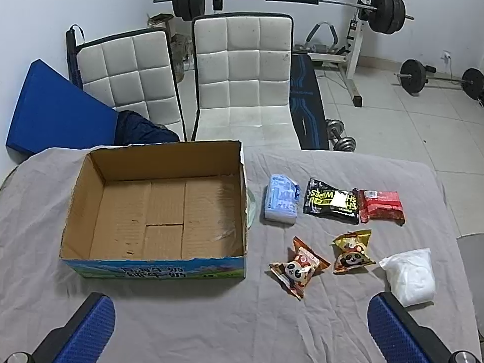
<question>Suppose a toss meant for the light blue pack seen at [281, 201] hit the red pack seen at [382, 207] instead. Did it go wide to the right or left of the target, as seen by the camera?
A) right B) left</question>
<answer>A</answer>
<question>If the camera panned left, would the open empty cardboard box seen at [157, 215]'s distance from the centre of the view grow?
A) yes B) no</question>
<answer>B</answer>
